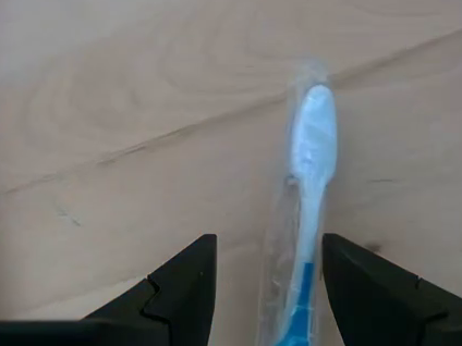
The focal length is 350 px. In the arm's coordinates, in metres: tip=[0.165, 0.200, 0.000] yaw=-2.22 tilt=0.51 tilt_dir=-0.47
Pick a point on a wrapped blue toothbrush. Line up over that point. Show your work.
Wrapped blue toothbrush: at (306, 202)
Where the gripper would land: (267, 245)
Error right in the image ≈ 0.013 m
Error up in the image ≈ 0.014 m
Image right, in the arm's axes = (cos(yaw), sin(yaw)) = (cos(-2.22), sin(-2.22)) = (-0.605, -0.797)
Image up, in the arm's axes = (-sin(yaw), cos(yaw)) = (0.797, -0.605)
Move = error right × image right + error up × image up = 0.013 × (-0.605, -0.797) + 0.014 × (0.797, -0.605) = (0.003, -0.019) m
Goal = tip + move = (0.165, 0.200) + (0.003, -0.019) = (0.168, 0.181) m
Distance to move = √(0.003² + (-0.019)²) = 0.019 m
Lined up to begin with (within 0.02 m)? 0.019 < 0.02, so yes
